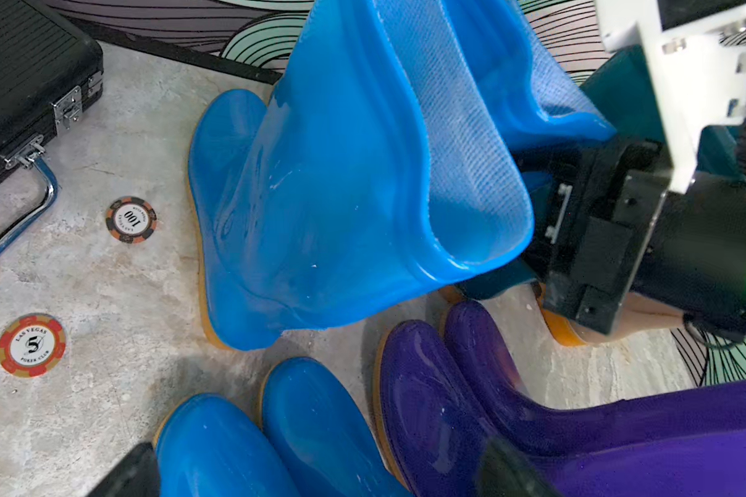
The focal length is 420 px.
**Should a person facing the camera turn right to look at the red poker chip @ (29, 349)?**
Yes.

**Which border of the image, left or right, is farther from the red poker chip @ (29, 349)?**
Right.

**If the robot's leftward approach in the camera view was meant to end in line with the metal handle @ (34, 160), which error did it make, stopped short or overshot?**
Stopped short.

